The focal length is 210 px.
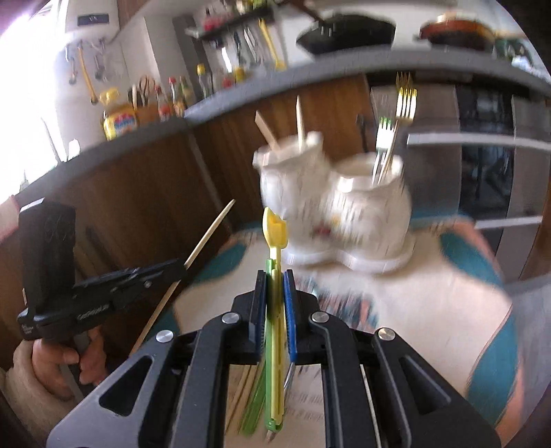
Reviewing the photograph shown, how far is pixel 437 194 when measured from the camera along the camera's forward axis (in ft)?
1.25

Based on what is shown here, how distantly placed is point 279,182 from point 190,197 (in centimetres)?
39.9

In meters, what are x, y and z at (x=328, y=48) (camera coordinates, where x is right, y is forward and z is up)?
(0.170, 0.459, 0.541)

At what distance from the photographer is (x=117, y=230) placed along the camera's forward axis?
352mm

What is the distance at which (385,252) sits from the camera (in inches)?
7.88

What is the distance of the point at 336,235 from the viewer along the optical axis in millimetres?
224

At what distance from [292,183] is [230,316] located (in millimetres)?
159

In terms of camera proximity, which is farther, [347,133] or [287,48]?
[287,48]

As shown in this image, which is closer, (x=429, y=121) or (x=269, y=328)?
(x=269, y=328)

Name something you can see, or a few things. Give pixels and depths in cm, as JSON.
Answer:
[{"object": "holder", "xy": [330, 203], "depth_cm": 20.8}, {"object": "yellow-headed green plastic spoon", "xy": [274, 229], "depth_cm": 14.4}]

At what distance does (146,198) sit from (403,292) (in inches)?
19.82

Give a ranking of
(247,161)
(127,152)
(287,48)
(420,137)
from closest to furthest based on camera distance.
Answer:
1. (420,137)
2. (127,152)
3. (247,161)
4. (287,48)

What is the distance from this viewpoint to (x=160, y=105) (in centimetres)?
70.0

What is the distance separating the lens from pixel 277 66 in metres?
0.78

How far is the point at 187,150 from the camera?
53.1 centimetres

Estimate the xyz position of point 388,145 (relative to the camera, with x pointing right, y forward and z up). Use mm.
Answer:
(129, 198, 89)

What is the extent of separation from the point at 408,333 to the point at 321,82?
44.7 centimetres

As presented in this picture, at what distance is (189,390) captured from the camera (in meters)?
0.04
